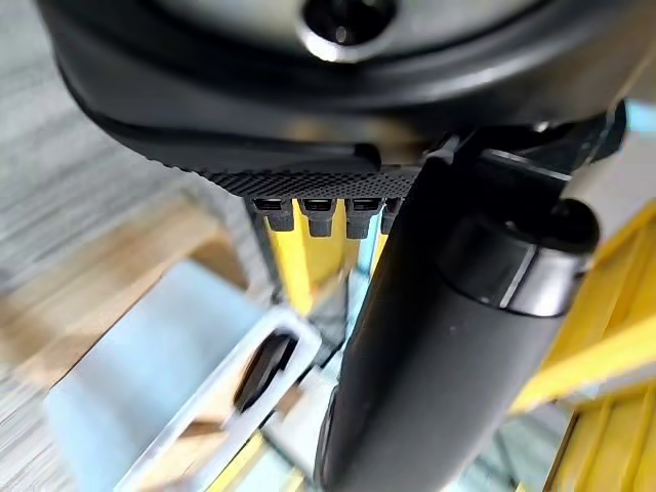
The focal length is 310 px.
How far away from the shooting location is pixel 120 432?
1.812 feet

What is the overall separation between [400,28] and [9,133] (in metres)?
0.752

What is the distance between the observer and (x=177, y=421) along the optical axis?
0.543 meters

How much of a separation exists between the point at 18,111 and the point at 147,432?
57.9 centimetres

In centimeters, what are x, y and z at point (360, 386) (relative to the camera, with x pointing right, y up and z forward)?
(0.4, -3.2, 7.7)

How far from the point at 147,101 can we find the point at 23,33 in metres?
0.684

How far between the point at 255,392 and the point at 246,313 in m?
0.343

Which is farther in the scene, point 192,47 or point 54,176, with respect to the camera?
point 54,176

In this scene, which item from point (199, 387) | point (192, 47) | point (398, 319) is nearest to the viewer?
point (192, 47)

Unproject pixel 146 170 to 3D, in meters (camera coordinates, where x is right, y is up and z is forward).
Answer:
(-0.461, 0.208, 0.727)

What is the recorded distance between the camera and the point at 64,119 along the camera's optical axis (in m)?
0.555

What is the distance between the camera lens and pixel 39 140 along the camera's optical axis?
54.3 cm

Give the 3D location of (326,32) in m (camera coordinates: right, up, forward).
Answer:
(-0.002, 0.030, 0.041)

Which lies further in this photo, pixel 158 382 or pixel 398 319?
pixel 158 382

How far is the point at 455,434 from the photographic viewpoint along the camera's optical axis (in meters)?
0.068

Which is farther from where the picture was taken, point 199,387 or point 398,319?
point 199,387

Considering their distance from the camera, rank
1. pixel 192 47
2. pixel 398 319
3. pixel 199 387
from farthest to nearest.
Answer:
pixel 199 387 > pixel 398 319 > pixel 192 47

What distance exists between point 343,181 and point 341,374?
2.11 inches

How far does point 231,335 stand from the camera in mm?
592

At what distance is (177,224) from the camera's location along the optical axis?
0.736 m

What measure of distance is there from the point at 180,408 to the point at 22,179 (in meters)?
0.502

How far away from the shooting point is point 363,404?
77mm

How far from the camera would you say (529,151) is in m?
0.052
